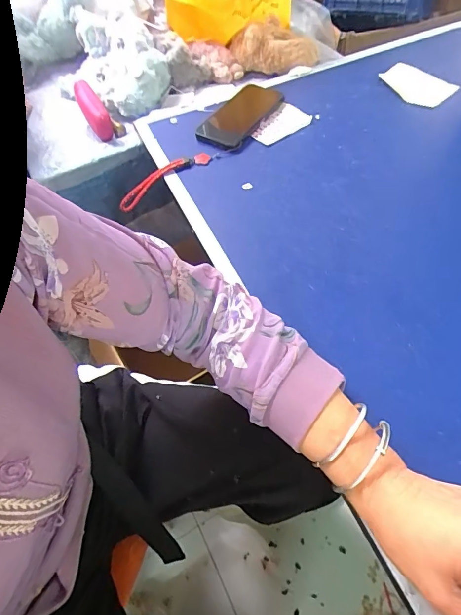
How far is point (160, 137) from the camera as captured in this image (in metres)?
0.627

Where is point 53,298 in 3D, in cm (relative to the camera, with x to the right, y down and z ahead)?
(-11.9, -0.6, 26.3)

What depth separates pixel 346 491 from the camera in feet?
0.986

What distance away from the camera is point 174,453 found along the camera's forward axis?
45.0 cm

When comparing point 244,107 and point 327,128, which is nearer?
point 327,128

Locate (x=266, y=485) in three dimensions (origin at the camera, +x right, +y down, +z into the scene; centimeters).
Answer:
(4.0, 19.8, 43.6)

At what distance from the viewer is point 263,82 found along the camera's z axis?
2.328 feet

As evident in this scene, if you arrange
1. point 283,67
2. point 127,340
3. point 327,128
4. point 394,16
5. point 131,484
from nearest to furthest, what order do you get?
1. point 127,340
2. point 131,484
3. point 327,128
4. point 283,67
5. point 394,16

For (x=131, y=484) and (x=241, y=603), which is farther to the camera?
(x=241, y=603)

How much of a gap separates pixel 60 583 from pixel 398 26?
5.366 feet

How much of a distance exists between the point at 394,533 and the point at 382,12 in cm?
154.8

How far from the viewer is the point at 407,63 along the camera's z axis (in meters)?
0.693

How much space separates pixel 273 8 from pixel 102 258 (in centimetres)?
70.3

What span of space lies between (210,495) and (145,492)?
0.078m

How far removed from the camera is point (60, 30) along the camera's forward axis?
0.777 metres

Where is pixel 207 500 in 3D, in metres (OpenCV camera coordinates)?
(-0.028, 0.229, 0.466)

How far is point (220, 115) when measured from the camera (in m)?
0.858

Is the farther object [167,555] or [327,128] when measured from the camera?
[327,128]

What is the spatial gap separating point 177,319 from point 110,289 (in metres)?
0.073

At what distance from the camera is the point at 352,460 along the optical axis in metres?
0.298

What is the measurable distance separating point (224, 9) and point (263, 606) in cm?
107.8

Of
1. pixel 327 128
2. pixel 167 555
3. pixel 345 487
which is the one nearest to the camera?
pixel 345 487

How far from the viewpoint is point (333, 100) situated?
65.8 cm
